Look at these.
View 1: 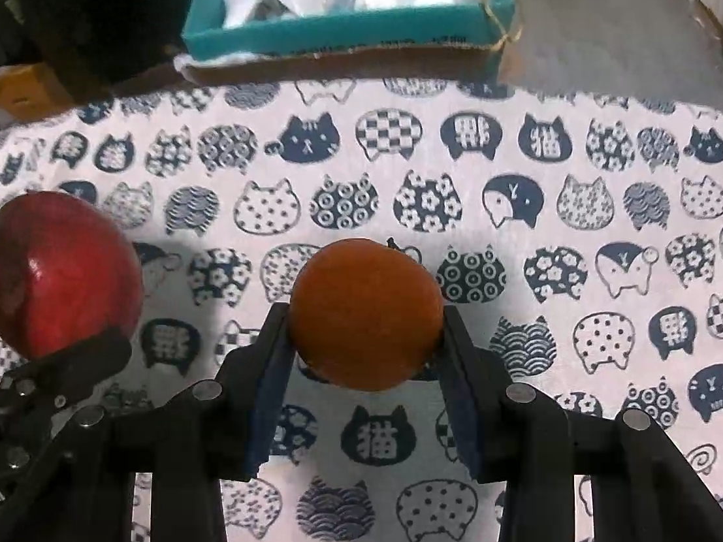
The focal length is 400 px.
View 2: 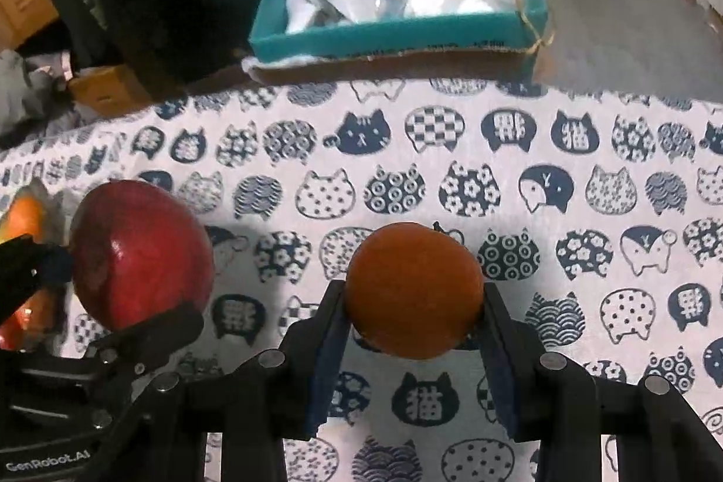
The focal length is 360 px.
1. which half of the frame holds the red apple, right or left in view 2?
left
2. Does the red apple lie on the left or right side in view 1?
left
